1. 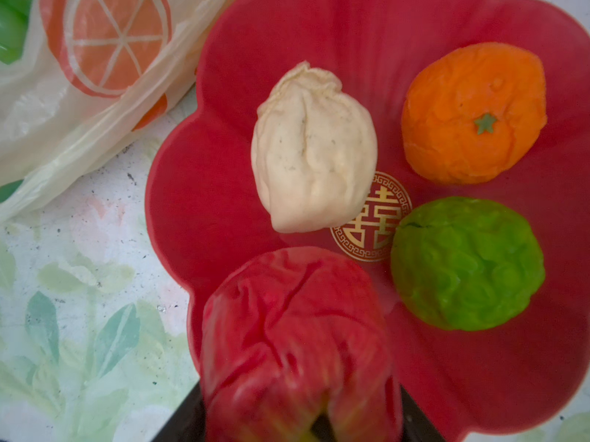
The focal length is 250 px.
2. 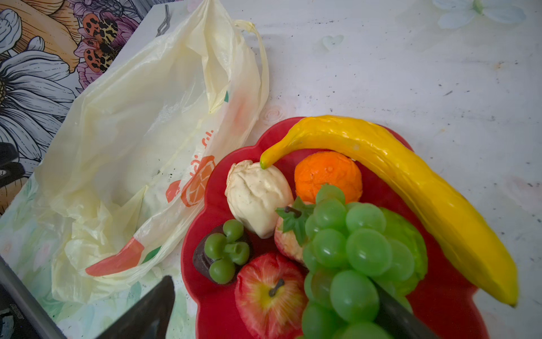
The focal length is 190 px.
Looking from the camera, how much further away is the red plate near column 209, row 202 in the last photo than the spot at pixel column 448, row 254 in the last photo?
8.4cm
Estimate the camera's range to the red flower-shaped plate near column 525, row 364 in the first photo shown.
13.6cm
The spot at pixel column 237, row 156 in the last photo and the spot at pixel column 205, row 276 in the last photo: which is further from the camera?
the spot at pixel column 237, row 156 in the last photo
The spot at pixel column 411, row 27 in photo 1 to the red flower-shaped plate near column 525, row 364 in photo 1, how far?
19.2cm
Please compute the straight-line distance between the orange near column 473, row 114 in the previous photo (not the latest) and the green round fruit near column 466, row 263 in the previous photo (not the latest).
6.9cm
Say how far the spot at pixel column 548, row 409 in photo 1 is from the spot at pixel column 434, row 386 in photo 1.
5.3cm
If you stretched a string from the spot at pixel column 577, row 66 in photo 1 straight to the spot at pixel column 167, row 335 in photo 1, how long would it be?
28.4cm
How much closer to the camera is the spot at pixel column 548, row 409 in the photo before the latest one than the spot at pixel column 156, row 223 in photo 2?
9.2cm
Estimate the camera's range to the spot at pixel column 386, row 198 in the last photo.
17.3cm
